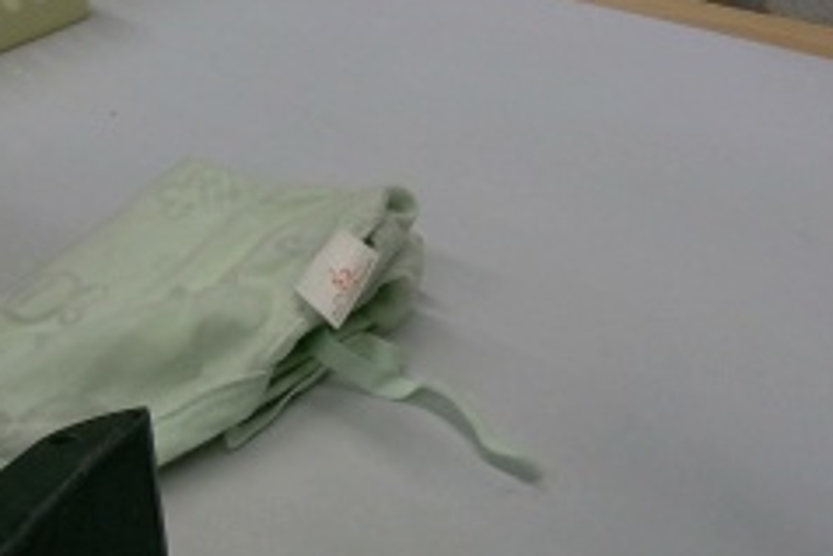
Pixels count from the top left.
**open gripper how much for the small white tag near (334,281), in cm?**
approximately 1.7 centimeters

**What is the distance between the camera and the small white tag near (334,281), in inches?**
approximately 8.1 inches

